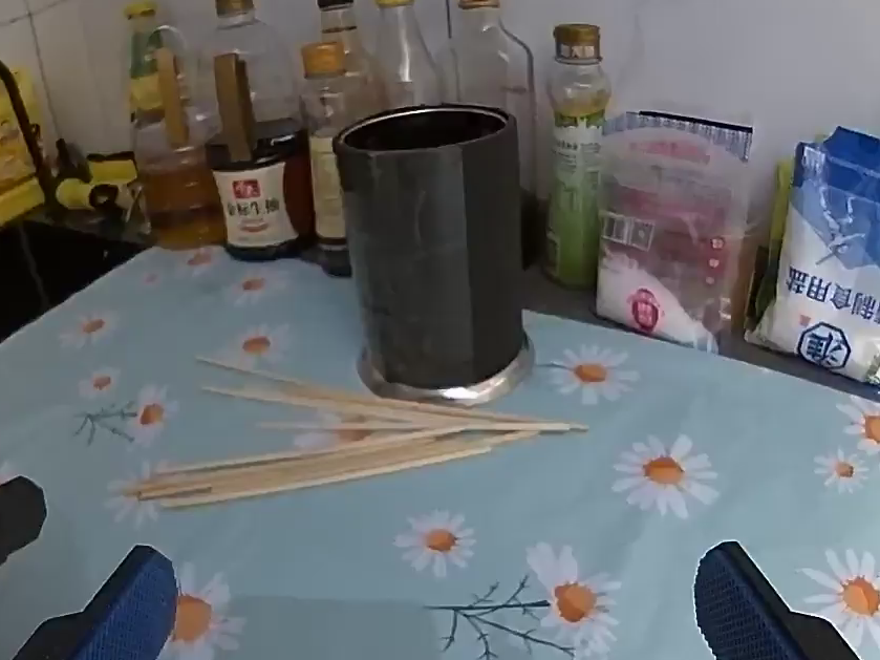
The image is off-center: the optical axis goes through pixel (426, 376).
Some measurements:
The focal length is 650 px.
**From the gripper camera's point of view, where exactly is the dark holder cup? Please answer with x, y, z in inches using the axes x right, y down, z forward.**
(0.1, -3.8, 12.8)

